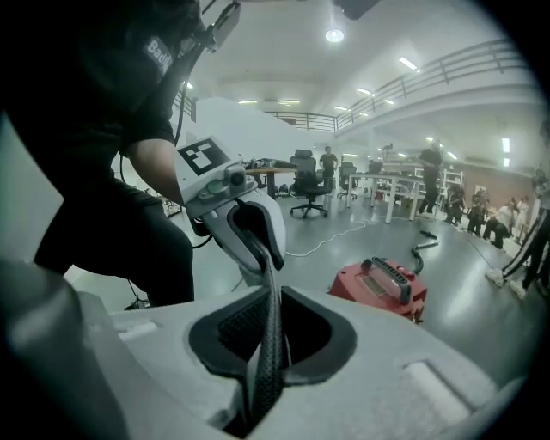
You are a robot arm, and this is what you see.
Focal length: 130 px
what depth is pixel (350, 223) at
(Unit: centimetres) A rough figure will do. roughly 164 centimetres
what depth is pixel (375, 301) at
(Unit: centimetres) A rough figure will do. roughly 18 centimetres
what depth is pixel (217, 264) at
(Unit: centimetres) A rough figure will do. roughly 95 centimetres
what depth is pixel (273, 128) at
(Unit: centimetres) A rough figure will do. roughly 355 centimetres
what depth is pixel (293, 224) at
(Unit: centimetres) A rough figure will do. roughly 166 centimetres
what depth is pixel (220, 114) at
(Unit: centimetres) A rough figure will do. roughly 316 centimetres
